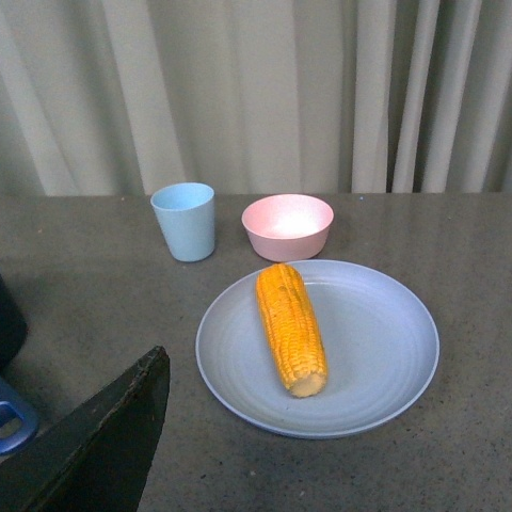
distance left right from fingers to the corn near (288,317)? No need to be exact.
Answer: 1 inch to the left
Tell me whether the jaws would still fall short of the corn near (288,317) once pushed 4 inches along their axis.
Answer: yes
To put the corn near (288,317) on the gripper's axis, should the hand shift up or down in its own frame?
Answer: down
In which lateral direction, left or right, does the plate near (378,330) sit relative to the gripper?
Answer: right
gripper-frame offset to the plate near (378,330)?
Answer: right 2.4 inches; down 8.0 inches; forward 10.2 inches
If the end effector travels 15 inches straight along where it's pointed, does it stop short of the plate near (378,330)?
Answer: no
